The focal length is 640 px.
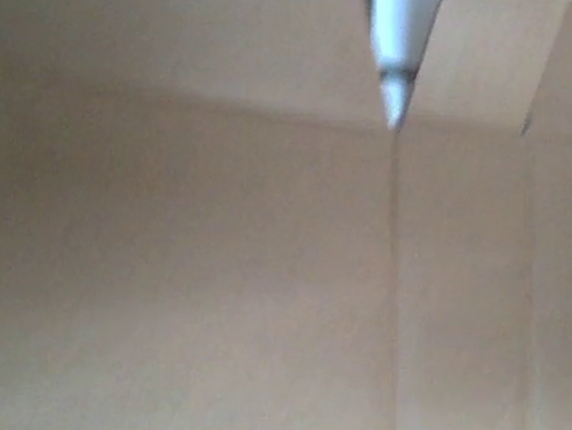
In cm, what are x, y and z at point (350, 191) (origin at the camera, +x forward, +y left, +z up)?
(17.7, -1.8, 0.6)

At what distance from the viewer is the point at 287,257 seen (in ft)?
0.55

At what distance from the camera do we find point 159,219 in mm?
158

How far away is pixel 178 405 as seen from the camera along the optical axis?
0.507 feet

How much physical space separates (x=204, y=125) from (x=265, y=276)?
0.04 metres

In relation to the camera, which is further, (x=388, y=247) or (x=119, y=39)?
(x=388, y=247)

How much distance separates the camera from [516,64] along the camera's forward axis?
20.4cm

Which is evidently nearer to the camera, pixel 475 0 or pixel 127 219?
pixel 127 219

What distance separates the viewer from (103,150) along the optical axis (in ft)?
0.51

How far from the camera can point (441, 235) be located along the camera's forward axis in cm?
18.6

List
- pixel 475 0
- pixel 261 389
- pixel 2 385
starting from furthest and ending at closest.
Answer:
pixel 475 0
pixel 261 389
pixel 2 385

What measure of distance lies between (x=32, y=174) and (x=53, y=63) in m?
0.03

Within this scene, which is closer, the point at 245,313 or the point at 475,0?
the point at 245,313

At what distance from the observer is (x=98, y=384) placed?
0.15 meters

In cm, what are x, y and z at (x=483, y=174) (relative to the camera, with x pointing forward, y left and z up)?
(19.4, -6.2, 1.3)

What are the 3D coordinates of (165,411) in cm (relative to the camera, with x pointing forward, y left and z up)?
(15.3, 2.9, -4.7)

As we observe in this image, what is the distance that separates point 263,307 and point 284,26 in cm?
7.6

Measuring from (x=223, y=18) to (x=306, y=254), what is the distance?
6.5 cm

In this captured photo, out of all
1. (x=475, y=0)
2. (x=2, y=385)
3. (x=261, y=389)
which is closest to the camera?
(x=2, y=385)

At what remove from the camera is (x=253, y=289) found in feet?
0.54

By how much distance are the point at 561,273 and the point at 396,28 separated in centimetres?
9.6

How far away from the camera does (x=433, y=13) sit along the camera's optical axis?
0.19 meters
